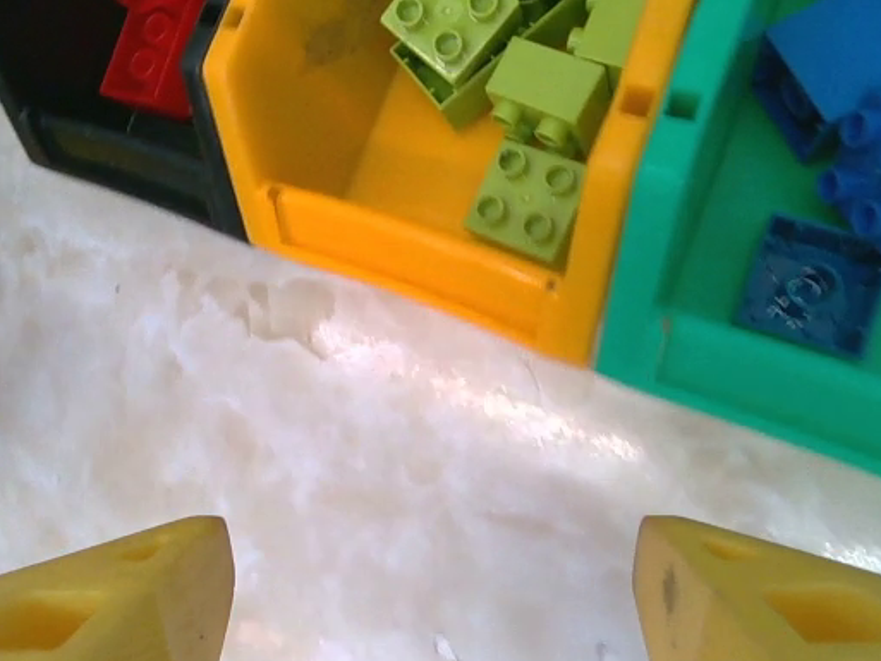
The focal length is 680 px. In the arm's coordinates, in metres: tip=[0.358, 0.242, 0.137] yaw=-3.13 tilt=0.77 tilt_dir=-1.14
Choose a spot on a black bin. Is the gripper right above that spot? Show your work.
Black bin: at (103, 150)
Spot straight below the gripper: (581, 499)
Offset right in the picture: about -0.161 m
Offset up in the picture: about 0.126 m
Picture right, in the arm's axes = (cos(yaw), sin(yaw)) = (cos(-3.13), sin(-3.13)) = (-1.000, -0.012)
Picture up, in the arm's axes = (-sin(yaw), cos(yaw)) = (0.012, -1.000)
Move = offset right * picture right + offset up * picture up = -0.161 * (-1.000, -0.012) + 0.126 * (0.012, -1.000) = (0.163, -0.124) m
Target = tip + move = (0.358, 0.242) + (0.163, -0.124) = (0.521, 0.118) m
Length of the move = sqrt(0.163^2 + (-0.124)^2) = 0.205 m
Lined up (within 0.02 m)? 0.205 >= 0.02, so no
